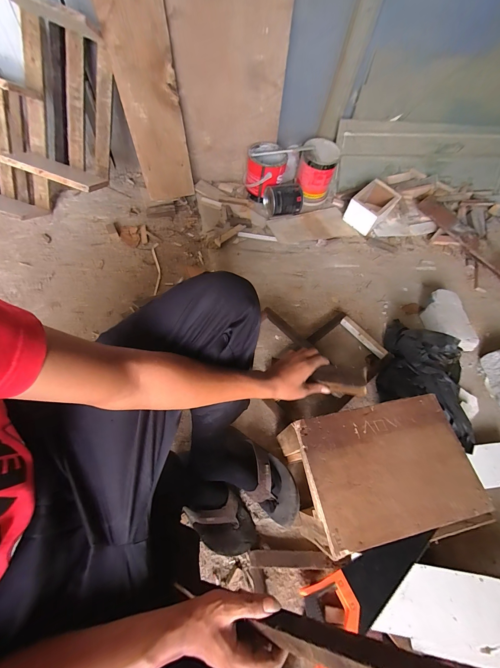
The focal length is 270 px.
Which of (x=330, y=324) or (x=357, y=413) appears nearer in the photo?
(x=357, y=413)

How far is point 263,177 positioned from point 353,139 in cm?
43.6

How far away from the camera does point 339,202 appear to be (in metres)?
1.19

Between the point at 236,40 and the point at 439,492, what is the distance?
1.35 meters

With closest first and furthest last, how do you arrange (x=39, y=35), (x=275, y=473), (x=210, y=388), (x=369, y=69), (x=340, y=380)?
(x=210, y=388)
(x=340, y=380)
(x=275, y=473)
(x=39, y=35)
(x=369, y=69)

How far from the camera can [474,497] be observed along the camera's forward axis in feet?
1.64

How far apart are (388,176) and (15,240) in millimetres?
1519

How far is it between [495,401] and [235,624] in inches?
37.41

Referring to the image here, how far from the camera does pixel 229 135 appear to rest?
108.6 cm

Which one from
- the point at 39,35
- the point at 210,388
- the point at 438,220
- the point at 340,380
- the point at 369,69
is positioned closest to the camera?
the point at 210,388

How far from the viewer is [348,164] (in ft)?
3.85

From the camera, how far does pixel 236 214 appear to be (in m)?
1.08

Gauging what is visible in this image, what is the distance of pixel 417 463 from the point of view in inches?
20.41

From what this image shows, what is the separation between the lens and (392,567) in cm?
58.5

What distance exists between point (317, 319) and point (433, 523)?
587 mm

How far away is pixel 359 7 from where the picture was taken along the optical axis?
2.870 ft

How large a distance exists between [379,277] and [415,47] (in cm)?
81.3

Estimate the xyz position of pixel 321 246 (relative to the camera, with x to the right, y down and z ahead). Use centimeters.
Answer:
(28.0, -33.8, 106.6)

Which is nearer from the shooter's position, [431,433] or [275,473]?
[431,433]

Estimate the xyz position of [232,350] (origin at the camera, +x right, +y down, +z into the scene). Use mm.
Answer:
(-29, 28, 450)

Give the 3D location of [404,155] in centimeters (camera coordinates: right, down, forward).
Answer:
(69.5, -80.0, 123.8)

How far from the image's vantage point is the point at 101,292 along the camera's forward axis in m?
0.91
